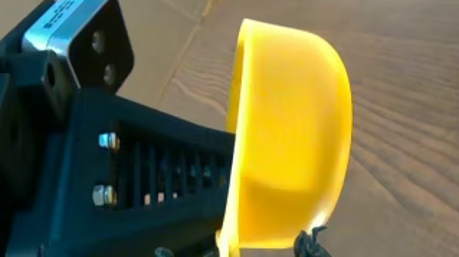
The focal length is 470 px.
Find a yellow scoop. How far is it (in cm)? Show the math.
Pixel: (289, 109)
Edge pixels: (227, 200), (332, 208)
Apparent size = sqrt((332 - 227)^2 + (208 - 200)^2) = 105 px
Physical size: about 2.7 cm
Depth = focal length * physical size / apparent size = 470 * 2.7 / 105 = 12.1 cm
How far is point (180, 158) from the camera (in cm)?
14.7
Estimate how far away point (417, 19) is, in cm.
43.4
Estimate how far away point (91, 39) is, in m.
0.17
